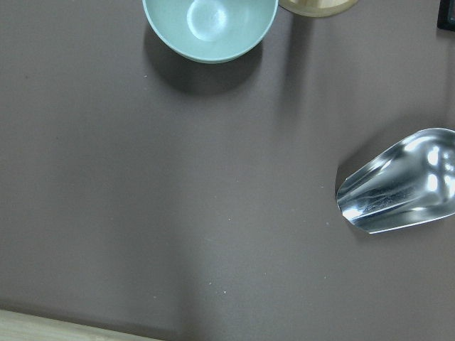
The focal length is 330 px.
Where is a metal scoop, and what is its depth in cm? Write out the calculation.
Pixel: (403, 188)
Opposite edges: (391, 147), (409, 225)
Apparent size = sqrt((409 - 391)^2 + (225 - 147)^2) = 80 px
True size: about 9.1 cm
Distance = focal length * true size / apparent size = 330 * 9.1 / 80 = 37.5 cm
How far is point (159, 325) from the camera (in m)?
0.373
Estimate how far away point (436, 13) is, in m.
0.392
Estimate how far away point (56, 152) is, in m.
0.368
